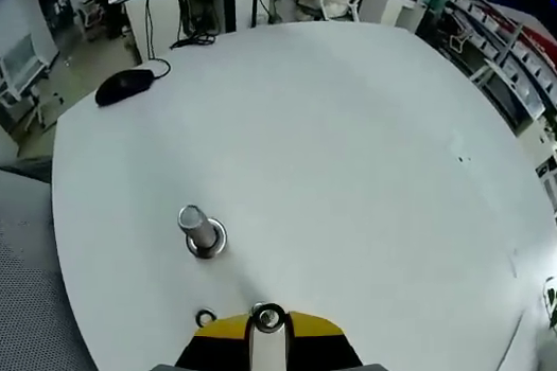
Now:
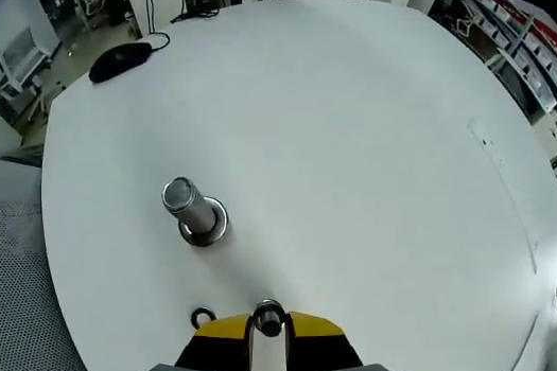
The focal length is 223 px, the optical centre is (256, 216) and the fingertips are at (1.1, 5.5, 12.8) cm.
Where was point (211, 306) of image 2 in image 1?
[213, 308]
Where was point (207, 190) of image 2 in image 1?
[208, 211]
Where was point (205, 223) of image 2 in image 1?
[208, 239]
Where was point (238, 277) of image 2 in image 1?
[237, 284]
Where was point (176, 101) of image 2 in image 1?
[177, 129]
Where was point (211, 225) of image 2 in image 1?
[213, 240]
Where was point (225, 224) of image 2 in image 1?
[224, 240]
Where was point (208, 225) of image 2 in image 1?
[210, 240]
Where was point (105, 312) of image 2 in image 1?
[114, 315]
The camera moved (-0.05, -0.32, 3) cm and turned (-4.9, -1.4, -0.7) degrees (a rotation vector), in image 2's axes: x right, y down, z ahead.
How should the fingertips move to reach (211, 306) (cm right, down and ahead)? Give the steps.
Same point in image 1: (213, 308)
Lens distortion: too large to triangulate
Depth by eye: about 16.4 cm
Right of the camera: about -3.5 cm
Down from the camera: about 7.2 cm
From the fingertips = (right, down, depth) - fingertips = (-3.5, 7.2, 16.4) - (1.1, 5.5, 12.8) = (-4.6, 1.7, 3.6) cm
Would closing now pinch that exact spot? no
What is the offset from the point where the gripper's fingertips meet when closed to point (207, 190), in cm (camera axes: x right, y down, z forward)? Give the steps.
Same point in image 1: (208, 211)
Lens distortion: small
Without the rotation = (208, 211) rotated by (4.9, 1.4, 0.7) degrees = (214, 191)
Parallax in x = 214 - 207 = 7 px, too small to triangulate
Depth by eye: about 19.1 cm
Right of the camera = (x - centre x) * depth / focal length = (207 - 256) * 19.1 / 223 = -4.2 cm
Down from the camera = (y - centre y) * depth / focal length = (190 - 216) * 19.1 / 223 = -2.2 cm
From the fingertips = (right, down, depth) - fingertips = (-4.2, -2.2, 19.1) - (1.1, 5.5, 12.8) = (-5.3, -7.7, 6.3) cm
Would closing now pinch that exact spot? no
